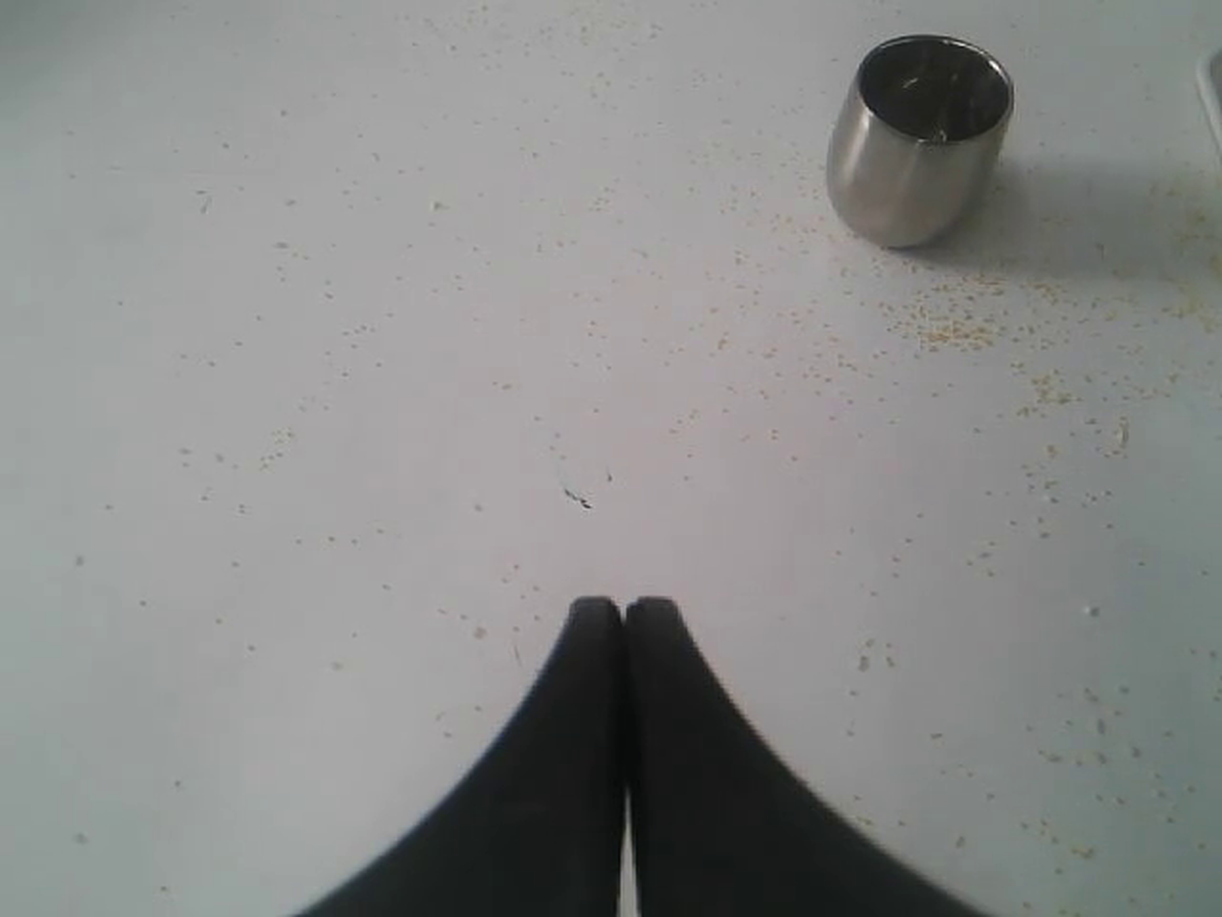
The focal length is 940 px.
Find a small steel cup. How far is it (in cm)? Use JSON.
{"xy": [927, 109], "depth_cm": 44.5}
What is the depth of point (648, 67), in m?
0.53
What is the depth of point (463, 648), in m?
0.37
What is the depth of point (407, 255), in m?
0.47
